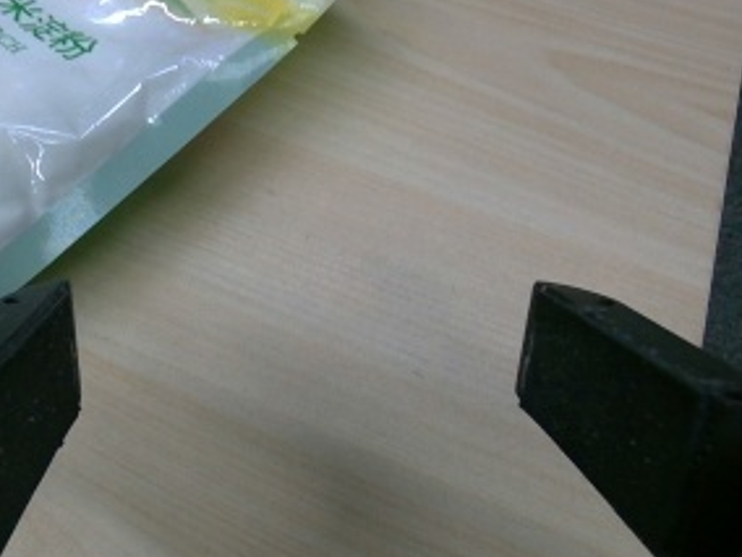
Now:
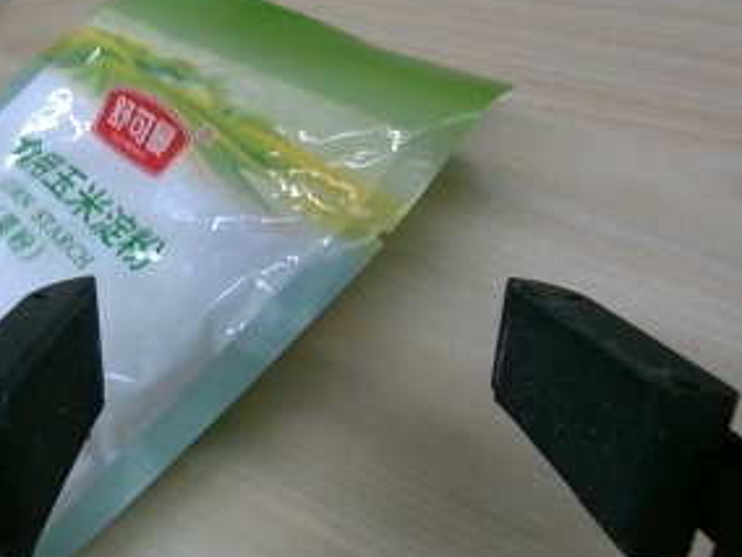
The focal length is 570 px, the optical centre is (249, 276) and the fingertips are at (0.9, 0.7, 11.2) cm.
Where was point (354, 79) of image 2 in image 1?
out of view
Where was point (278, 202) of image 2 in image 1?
[204, 13]
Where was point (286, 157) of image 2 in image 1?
out of view
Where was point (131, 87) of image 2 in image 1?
out of view
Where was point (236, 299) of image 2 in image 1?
[168, 80]
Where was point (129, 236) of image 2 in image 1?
[61, 35]
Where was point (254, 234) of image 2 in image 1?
[182, 35]
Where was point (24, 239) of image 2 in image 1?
out of view
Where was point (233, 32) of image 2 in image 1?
out of view
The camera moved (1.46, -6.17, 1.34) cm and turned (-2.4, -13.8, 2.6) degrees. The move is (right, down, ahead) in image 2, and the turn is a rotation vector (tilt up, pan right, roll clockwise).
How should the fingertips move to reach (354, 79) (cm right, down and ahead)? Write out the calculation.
Match in image 1: out of view, so can't triangulate
Depth ≈ 14.3 cm
Right of the camera = (x − centre x) × depth ÷ focal length = (354 − 249) × 14.3 ÷ 570 = 2.6 cm
Down from the camera = (y − centre y) × depth ÷ focal length = (79 − 276) × 14.3 ÷ 570 = -4.9 cm
Offset = (right, down, depth) − fingertips = (2.6, -4.9, 14.3) − (0.9, 0.7, 11.2) = (1.7, -5.6, 3.1) cm
If I closed now, would that point be between the fingertips? no
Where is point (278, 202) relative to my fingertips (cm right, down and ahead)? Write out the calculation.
Match in image 1: (204, 13)
Lens distortion: small
With the camera's turn undone = (204, 13) rotated by (2.4, 13.8, -2.6) degrees = (330, -20)
Parallax in y = -20 − 202 = -222 px
Pixels from centre = -20 − 276 = -296 px
Depth = (focal length × move down − pixels from centre × move ahead) ÷ parallax = (570 × (-6.17) − (-296) × 1.34) ÷ (-222) = (-3516.9 − (-396.64)) ÷ (-222) = -3120.26 ÷ (-222) = 14.1 cm
Right of the camera = (x − centre x) × depth ÷ focal length = (278 − 249) × 14.1 ÷ 570 = 0.7 cm
Down from the camera = (y − centre y) × depth ÷ focal length = (202 − 276) × 14.1 ÷ 570 = -1.8 cm
Offset = (right, down, depth) − fingertips = (0.7, -1.8, 14.1) − (0.9, 0.7, 11.2) = (-0.2, -2.5, 2.9) cm
If I closed now, would that point be between the fingertips? no
